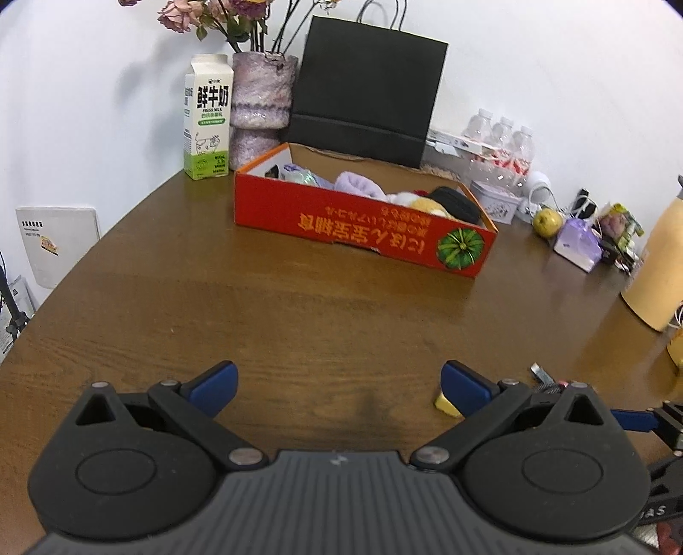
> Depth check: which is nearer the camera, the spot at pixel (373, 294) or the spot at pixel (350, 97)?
the spot at pixel (373, 294)
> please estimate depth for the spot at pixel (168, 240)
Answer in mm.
338 millimetres
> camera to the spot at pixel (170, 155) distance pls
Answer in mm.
631 millimetres
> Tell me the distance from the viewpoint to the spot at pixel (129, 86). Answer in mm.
515 millimetres
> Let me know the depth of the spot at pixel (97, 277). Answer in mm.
261 millimetres
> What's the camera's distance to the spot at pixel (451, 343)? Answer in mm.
280 millimetres
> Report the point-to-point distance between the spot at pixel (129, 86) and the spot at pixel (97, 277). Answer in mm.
576 millimetres
